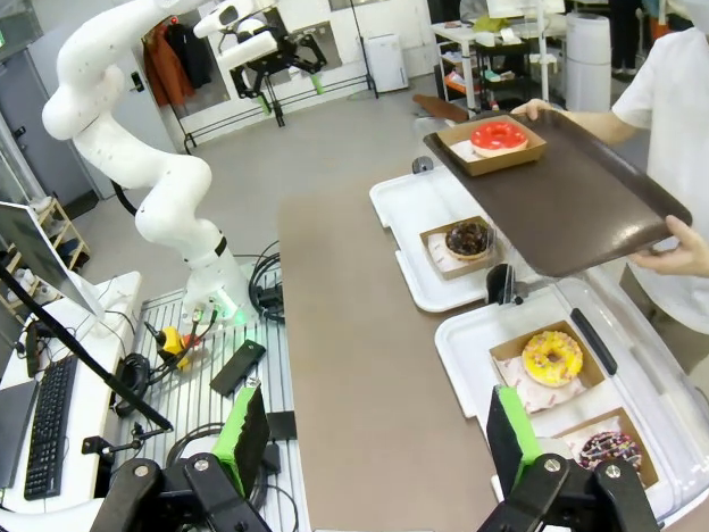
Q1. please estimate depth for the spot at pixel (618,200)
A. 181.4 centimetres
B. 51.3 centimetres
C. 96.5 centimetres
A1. B

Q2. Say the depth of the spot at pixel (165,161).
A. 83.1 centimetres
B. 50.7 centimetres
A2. A

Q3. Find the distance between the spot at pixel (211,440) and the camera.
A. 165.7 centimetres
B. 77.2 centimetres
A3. B

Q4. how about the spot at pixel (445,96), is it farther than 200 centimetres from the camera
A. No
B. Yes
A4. B

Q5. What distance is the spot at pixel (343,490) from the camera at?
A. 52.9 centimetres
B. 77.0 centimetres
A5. A

